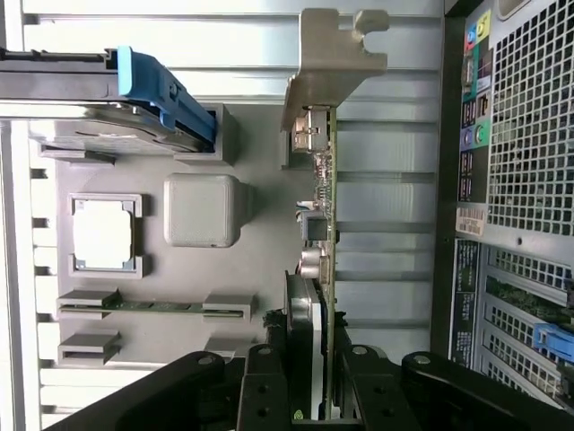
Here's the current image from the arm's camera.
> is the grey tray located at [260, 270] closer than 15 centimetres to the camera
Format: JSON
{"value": false}
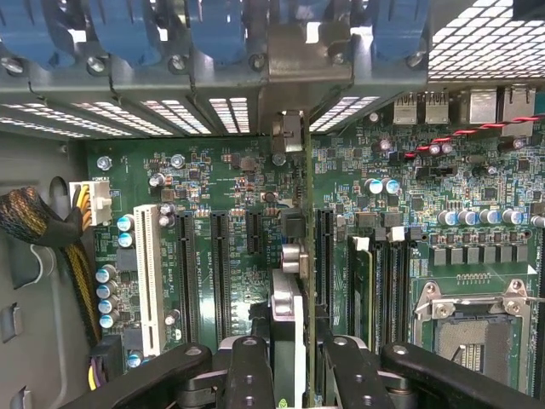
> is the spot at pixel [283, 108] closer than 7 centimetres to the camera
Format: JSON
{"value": false}
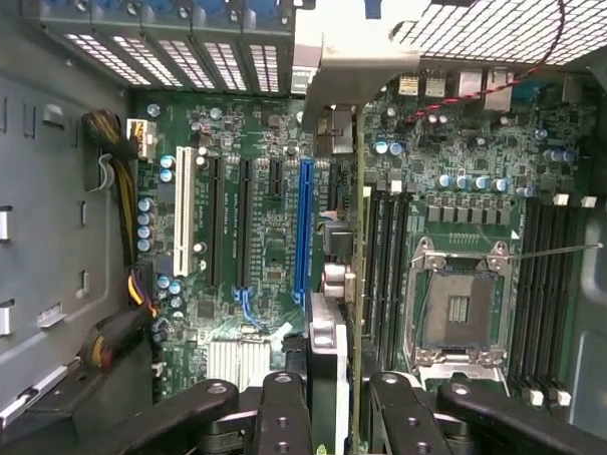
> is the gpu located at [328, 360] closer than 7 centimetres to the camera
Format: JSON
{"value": false}
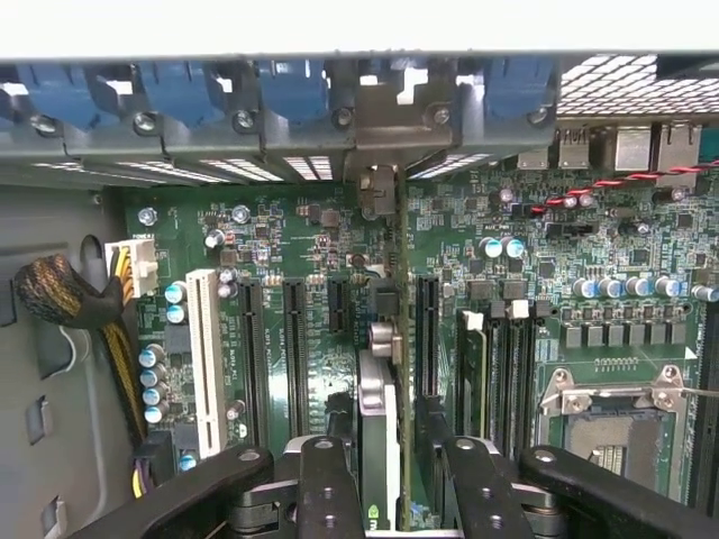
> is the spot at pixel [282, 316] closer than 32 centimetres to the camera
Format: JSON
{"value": true}
